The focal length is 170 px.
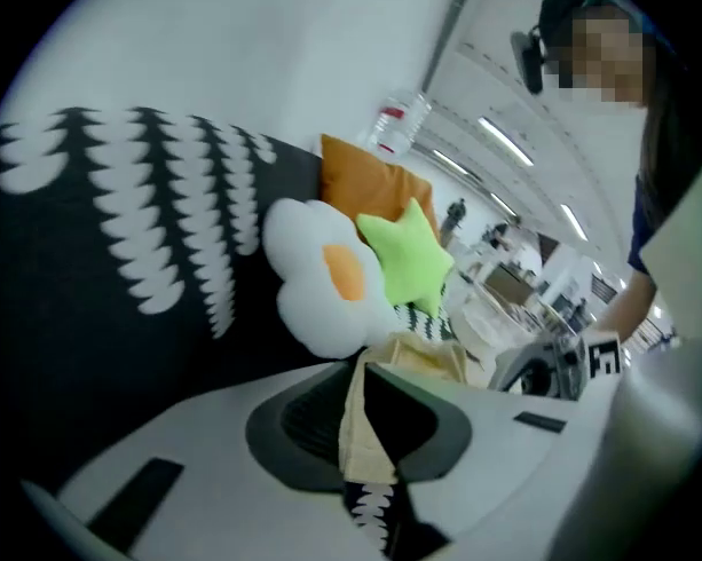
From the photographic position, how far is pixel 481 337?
1.10 metres

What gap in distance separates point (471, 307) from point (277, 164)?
1822mm

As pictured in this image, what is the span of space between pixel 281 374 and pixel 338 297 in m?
0.15

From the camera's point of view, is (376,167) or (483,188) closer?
(376,167)

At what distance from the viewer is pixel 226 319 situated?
0.710 feet

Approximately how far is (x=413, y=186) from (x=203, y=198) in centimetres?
61.4

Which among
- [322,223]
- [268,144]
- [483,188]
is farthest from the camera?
[483,188]

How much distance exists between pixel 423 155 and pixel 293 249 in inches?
243.35

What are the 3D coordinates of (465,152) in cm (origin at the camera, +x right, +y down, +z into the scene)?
(296.9, -333.0, 338.9)

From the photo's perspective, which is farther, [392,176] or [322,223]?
[392,176]

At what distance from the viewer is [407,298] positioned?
46.3 cm

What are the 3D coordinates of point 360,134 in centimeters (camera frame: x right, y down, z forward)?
(4.6, -74.2, 72.3)

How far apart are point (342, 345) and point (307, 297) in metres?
0.09

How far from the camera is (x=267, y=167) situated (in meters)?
0.22

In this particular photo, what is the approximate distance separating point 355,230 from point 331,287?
20.6 cm

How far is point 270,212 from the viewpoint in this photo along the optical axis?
0.24m

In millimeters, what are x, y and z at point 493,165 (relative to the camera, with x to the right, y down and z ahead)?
(3469, -2828, 3038)

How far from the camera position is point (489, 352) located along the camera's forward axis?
42.75 inches

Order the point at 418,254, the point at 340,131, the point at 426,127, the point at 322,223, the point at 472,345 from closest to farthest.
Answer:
the point at 322,223, the point at 418,254, the point at 340,131, the point at 472,345, the point at 426,127

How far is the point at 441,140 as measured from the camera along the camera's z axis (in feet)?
11.48

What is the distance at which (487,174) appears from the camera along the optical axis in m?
3.64

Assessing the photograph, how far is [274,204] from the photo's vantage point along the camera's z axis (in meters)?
0.25

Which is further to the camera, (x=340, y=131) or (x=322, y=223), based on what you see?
(x=340, y=131)
